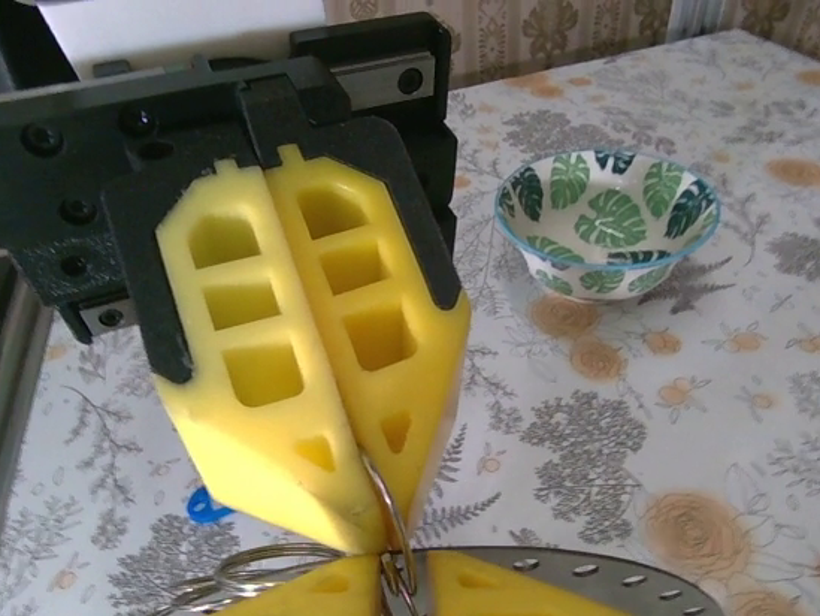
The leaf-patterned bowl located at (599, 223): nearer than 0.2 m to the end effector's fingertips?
no
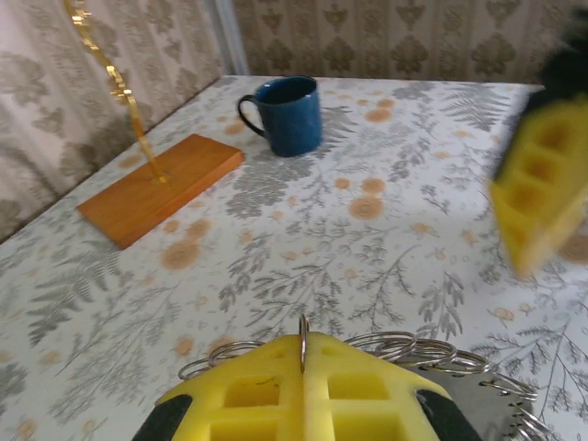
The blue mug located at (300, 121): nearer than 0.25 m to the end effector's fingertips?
no
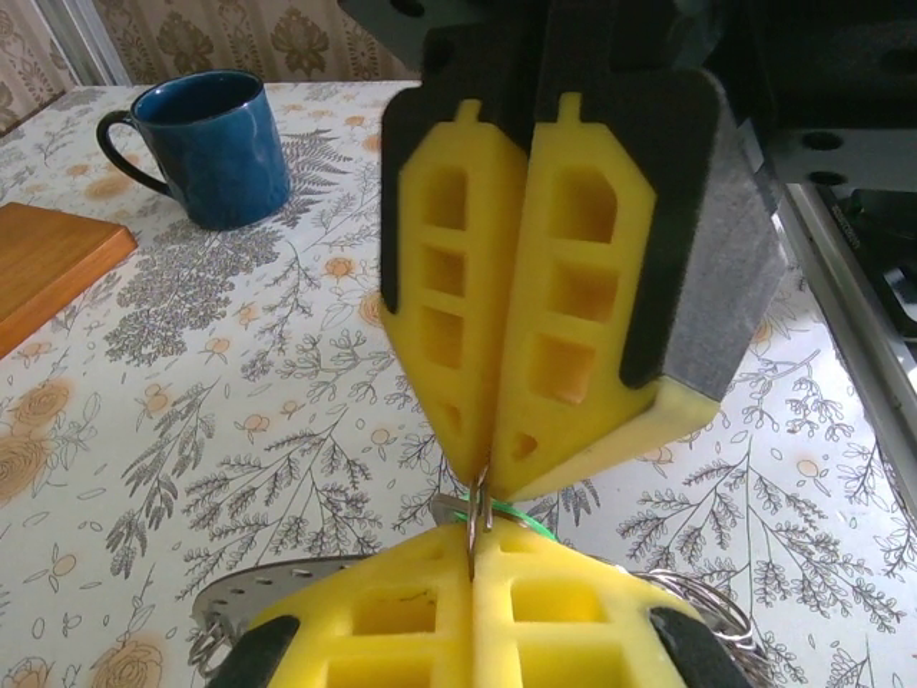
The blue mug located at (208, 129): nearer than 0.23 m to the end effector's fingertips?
no
